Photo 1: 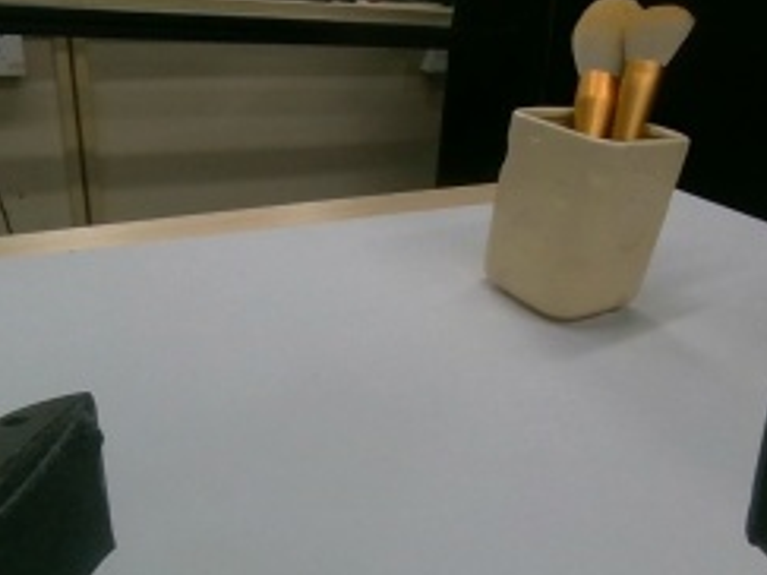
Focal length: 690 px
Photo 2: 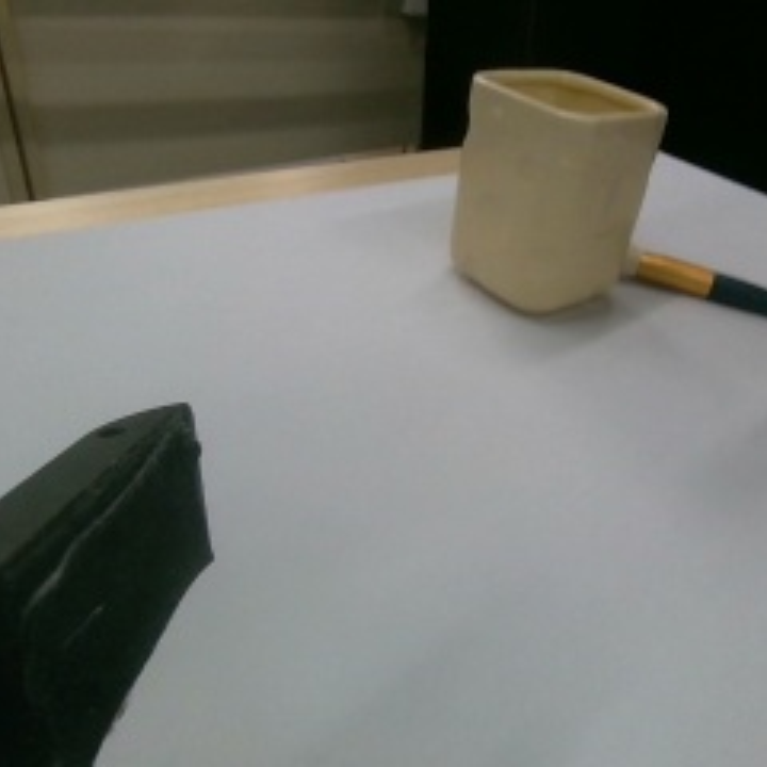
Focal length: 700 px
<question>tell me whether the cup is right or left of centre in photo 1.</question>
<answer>right</answer>
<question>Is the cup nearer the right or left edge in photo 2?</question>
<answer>right</answer>
